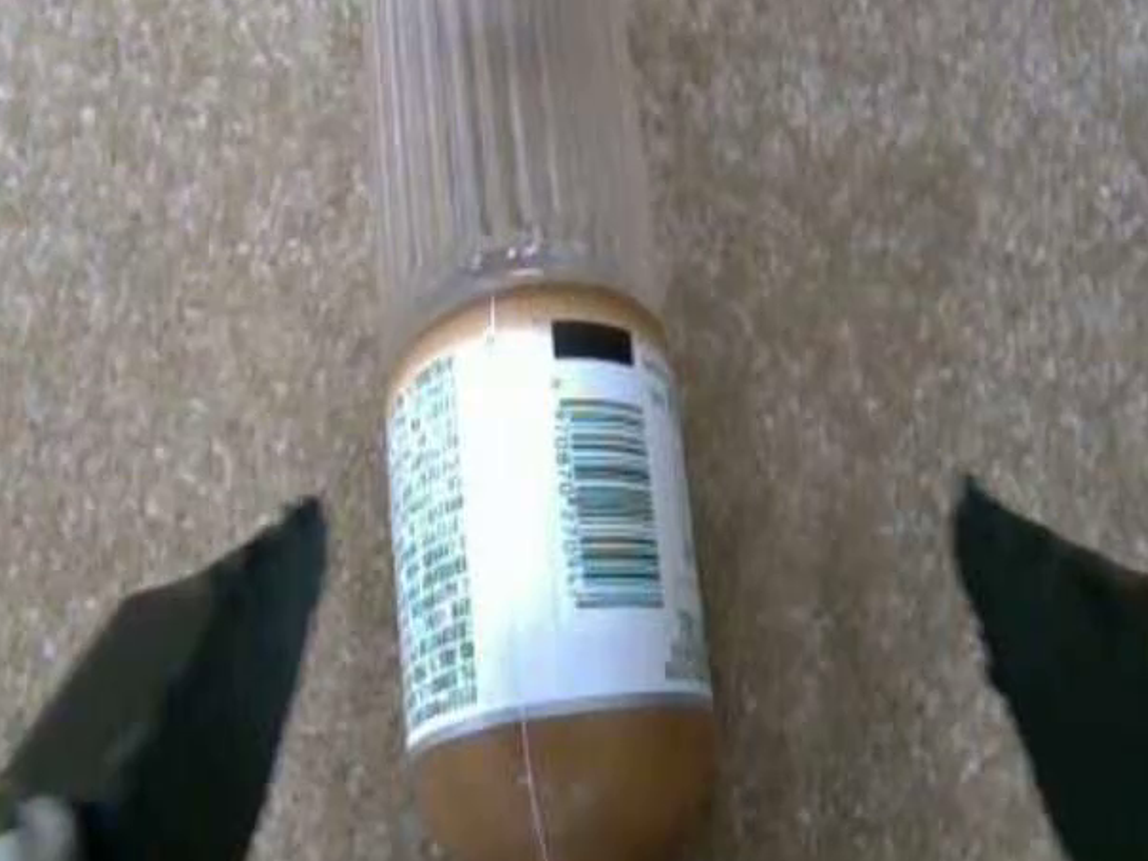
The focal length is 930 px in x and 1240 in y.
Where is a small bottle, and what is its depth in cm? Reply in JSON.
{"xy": [557, 700], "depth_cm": 13.4}
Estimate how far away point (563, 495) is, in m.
0.140
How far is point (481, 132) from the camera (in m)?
0.158
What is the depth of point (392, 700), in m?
0.185
